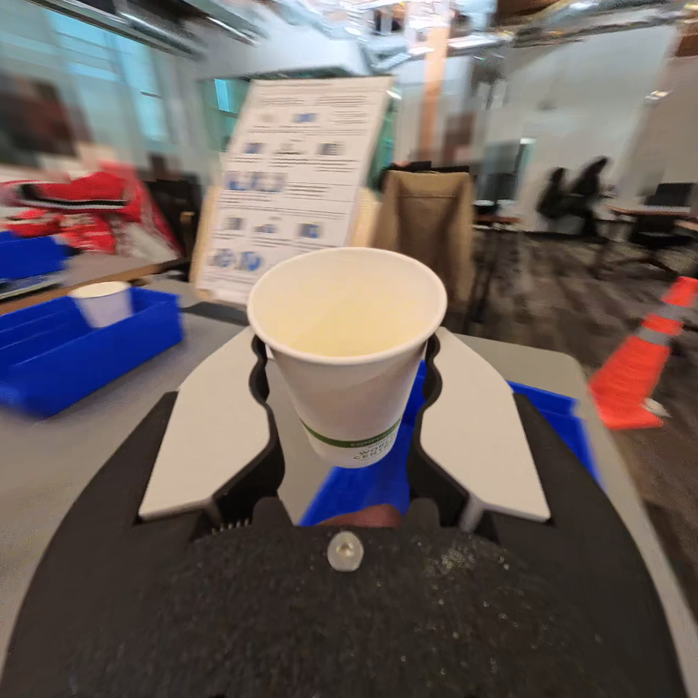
### Checking: how far is the surface at (660, 468) from my camera right now?
Estimated at 1.23m.

### From the camera, how far is the surface at (478, 625)?
Close to 0.04m.

### Tell me if the surface at (164, 69) is nearer to the camera than 11m.
Yes.

### Now find how far the surface at (164, 69) is from the orange cone located at (638, 358).
Roughly 7.30m.

### Is the separation between the orange cone located at (638, 358) and the camera under 0.6m?
No.

